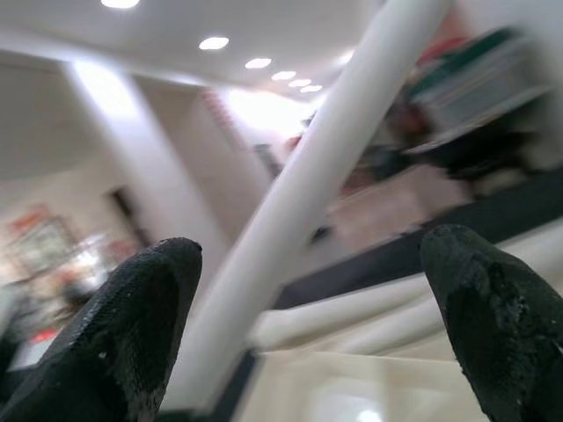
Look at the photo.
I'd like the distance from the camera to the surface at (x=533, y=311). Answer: 6.1cm
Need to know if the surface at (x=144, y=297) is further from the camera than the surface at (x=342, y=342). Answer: nope
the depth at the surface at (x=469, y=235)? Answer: 8.6cm
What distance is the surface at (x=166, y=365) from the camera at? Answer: 7.6cm
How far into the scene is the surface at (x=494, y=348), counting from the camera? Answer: 6.7cm
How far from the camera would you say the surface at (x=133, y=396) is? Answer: 6.4cm
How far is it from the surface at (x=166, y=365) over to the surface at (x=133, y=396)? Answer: 1.2cm
